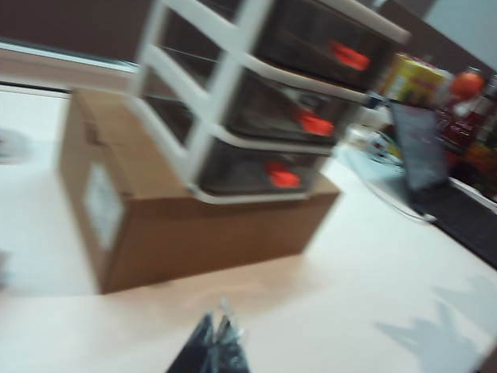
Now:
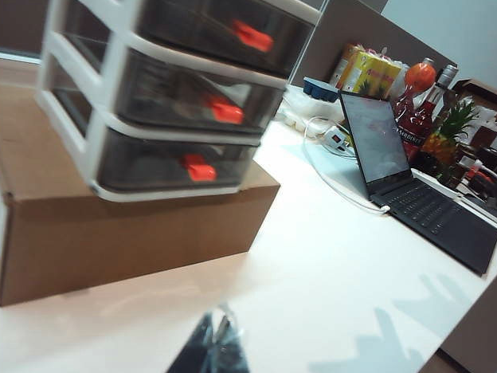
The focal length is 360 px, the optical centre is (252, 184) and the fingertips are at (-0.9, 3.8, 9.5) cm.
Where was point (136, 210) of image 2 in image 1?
[222, 211]
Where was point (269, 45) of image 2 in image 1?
[367, 65]
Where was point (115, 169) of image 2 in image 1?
[214, 174]
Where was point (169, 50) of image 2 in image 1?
[278, 70]
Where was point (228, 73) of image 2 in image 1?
[324, 90]
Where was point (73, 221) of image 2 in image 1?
[172, 220]
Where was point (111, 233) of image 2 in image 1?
[199, 231]
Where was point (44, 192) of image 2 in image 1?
[154, 193]
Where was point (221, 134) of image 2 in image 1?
[301, 144]
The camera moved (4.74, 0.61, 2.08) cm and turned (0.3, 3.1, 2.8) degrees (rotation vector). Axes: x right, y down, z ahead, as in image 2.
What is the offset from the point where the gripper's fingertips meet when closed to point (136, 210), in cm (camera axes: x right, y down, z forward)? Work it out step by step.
In image 1: (222, 211)
Lens distortion: small
With the camera's turn undone = (222, 211) rotated by (-0.3, -3.1, -2.8) degrees = (204, 215)
Parallax in x = 204 - 136 = 68 px
Pixels from centre = 204 - 252 = -48 px
Depth = (focal length * move right - pixels from centre * move ahead) / parallax = (360 * 4.74 - (-48) * 2.08) / 68 = (1706.4 - (-99.84)) / 68 = 1806.24 / 68 = 26.6 cm
Right of the camera = (x - centre x) * depth / focal length = (136 - 252) * 26.6 / 360 = -8.6 cm
Down from the camera = (y - centre y) * depth / focal length = (210 - 184) * 26.6 / 360 = 1.9 cm
Offset = (right, down, depth) - fingertips = (-8.6, 1.9, 26.6) - (-0.9, 3.8, 9.5) = (-7.7, -1.9, 17.1) cm
Between the fingers? no
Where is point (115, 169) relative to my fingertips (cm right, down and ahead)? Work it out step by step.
In image 1: (214, 174)
Lens distortion: small
With the camera's turn undone = (214, 174) rotated by (-0.3, -3.1, -2.8) degrees = (194, 178)
Parallax in x = 194 - 115 = 79 px
Pixels from centre = 194 - 252 = -58 px
Depth = (focal length * move right - pixels from centre * move ahead) / parallax = (360 * 4.74 - (-58) * 2.08) / 79 = (1706.4 - (-120.64)) / 79 = 1827.04 / 79 = 23.1 cm
Right of the camera = (x - centre x) * depth / focal length = (115 - 252) * 23.1 / 360 = -8.8 cm
Down from the camera = (y - centre y) * depth / focal length = (169 - 184) * 23.1 / 360 = -1.0 cm
Offset = (right, down, depth) - fingertips = (-8.8, -1.0, 23.1) - (-0.9, 3.8, 9.5) = (-7.9, -4.8, 13.6) cm
Between the fingers? no
